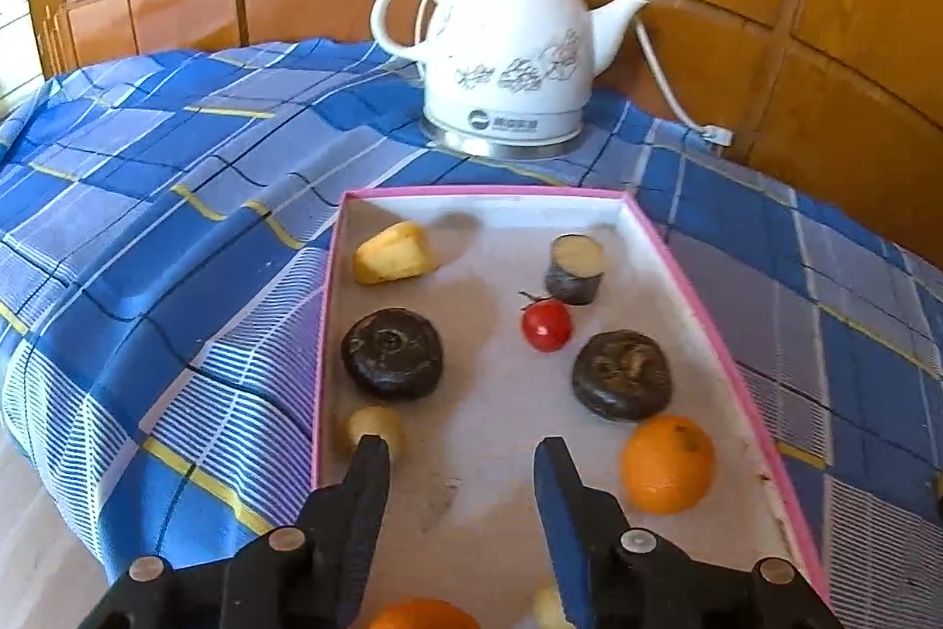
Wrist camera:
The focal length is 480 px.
How is the white ceramic kettle positioned relative to the camera? Give its x, y, z in cm, where the axes are x right, y down, z forward. -> (3.7, -20.3, 32.0)
I need the 3D location of the cut brown cylinder in the camera's coordinate frame (x right, y down, z forward). What is it in cm? -> (6.2, -2.9, 25.1)
